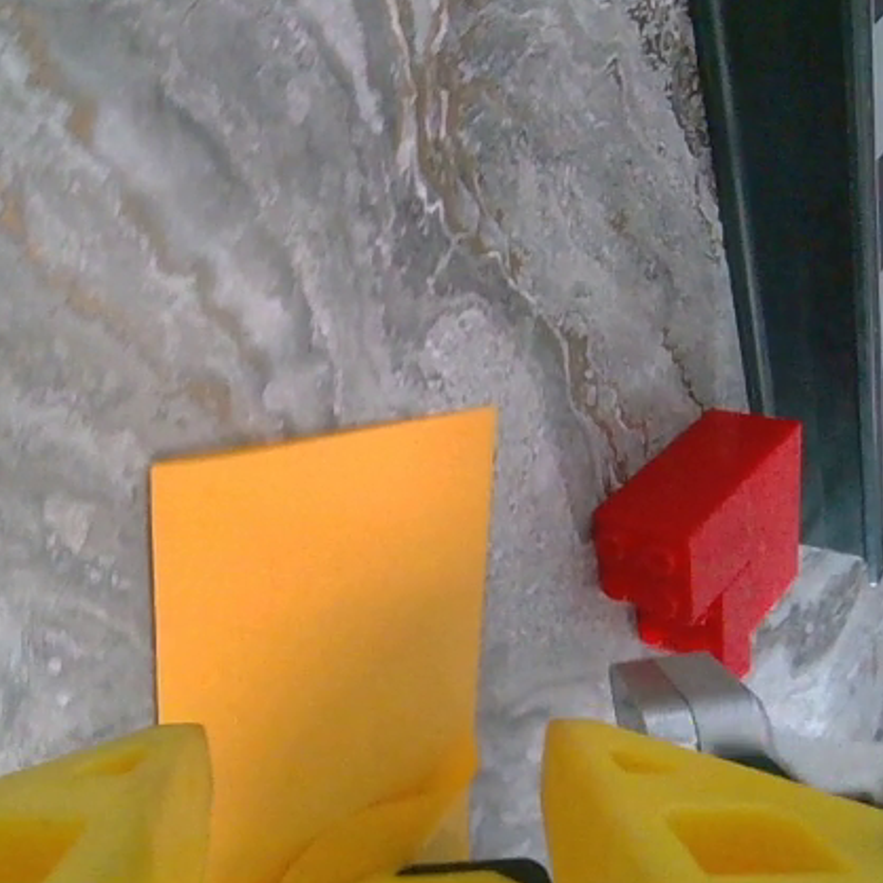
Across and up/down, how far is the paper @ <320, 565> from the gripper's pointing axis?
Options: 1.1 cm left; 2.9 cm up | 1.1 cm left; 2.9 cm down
1.1 cm left; 2.9 cm down
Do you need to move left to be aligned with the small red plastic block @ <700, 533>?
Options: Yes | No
No
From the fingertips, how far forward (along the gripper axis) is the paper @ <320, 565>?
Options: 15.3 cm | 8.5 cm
8.5 cm
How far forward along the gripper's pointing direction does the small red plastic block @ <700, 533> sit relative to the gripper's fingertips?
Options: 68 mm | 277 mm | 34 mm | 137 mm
137 mm
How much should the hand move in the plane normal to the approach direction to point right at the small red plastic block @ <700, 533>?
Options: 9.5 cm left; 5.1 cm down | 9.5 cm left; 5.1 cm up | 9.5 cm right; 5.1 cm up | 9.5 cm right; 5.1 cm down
9.5 cm right; 5.1 cm down
